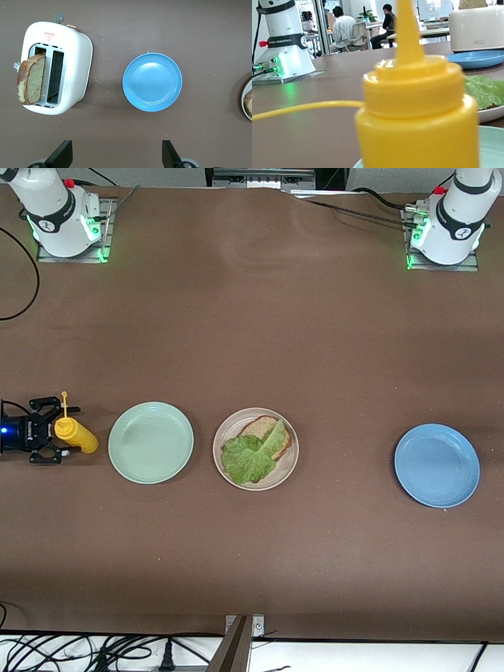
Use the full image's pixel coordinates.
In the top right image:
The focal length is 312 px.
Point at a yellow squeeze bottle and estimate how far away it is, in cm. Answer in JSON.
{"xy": [417, 156], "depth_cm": 10.2}
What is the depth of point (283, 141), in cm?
48.5
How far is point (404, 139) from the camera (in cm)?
10.1
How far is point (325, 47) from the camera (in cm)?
176.9
